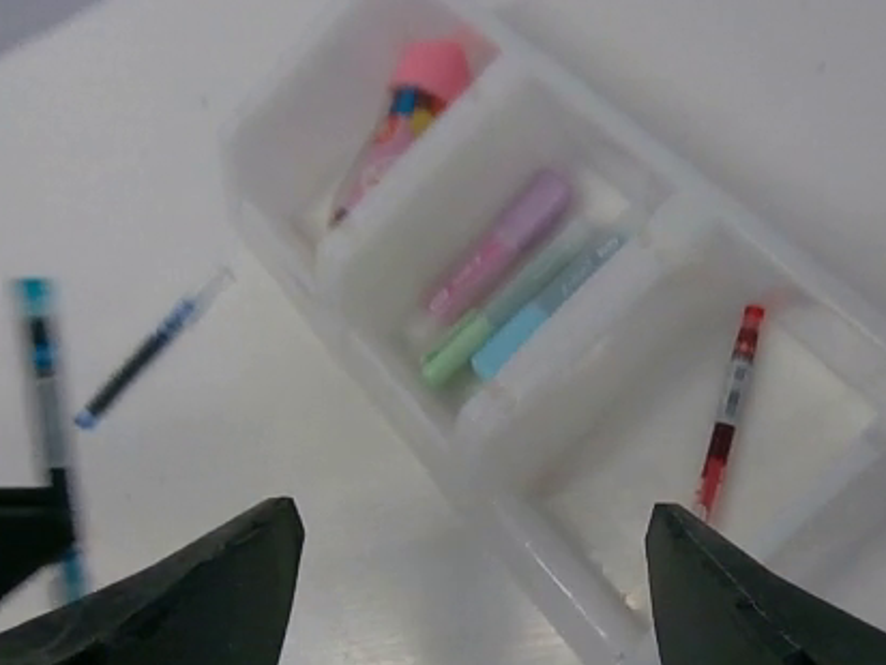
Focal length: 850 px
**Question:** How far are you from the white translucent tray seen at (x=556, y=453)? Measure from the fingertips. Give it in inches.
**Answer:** 10.1

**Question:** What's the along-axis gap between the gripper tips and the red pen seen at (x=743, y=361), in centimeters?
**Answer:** 18.9

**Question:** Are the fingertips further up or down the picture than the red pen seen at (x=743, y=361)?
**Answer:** down

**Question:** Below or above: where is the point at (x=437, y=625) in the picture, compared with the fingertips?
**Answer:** below

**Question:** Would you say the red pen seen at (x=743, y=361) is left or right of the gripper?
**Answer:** right

